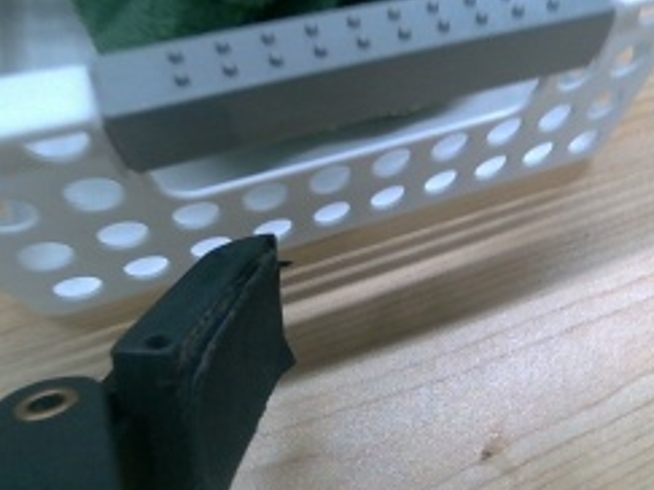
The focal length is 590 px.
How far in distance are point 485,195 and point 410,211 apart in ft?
0.074

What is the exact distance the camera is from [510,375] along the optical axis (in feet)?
0.441

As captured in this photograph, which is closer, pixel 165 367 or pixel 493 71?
pixel 165 367

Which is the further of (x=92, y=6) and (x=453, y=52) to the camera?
(x=92, y=6)

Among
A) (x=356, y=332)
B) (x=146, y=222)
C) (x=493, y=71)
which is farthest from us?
(x=356, y=332)

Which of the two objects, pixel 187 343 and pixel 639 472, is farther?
pixel 639 472

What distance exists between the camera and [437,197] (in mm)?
150

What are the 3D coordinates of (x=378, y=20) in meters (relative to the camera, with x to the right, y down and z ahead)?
(0.008, -0.034, 0.087)

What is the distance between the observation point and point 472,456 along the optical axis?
126 mm

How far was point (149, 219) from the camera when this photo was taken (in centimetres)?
11.9

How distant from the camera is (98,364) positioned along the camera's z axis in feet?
0.470

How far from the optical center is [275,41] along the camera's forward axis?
8.5 cm

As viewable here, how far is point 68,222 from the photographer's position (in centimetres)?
11.1

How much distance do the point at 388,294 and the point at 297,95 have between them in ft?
0.240

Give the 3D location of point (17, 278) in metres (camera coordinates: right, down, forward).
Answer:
(-0.059, 0.006, 0.124)

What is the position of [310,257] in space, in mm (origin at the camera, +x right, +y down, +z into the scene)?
(-4, 3, 154)

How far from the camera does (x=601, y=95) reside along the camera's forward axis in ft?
0.431

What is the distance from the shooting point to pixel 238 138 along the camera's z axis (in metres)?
0.091

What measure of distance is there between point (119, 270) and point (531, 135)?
0.323 ft

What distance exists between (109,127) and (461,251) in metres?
0.097

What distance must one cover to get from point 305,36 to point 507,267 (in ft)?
0.292

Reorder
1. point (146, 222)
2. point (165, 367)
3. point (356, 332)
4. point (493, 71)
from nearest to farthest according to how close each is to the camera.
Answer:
point (165, 367) → point (493, 71) → point (146, 222) → point (356, 332)

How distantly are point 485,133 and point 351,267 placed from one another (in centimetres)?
4.9
